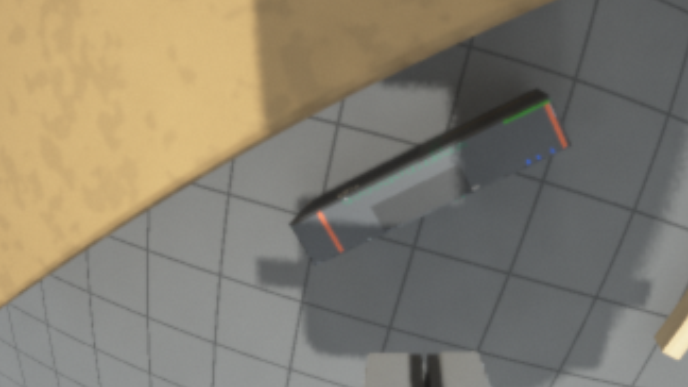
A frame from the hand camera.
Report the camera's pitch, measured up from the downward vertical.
around 22 deg

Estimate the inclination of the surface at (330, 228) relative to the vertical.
around 90 deg

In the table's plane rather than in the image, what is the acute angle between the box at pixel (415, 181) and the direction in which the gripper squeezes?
around 29 deg

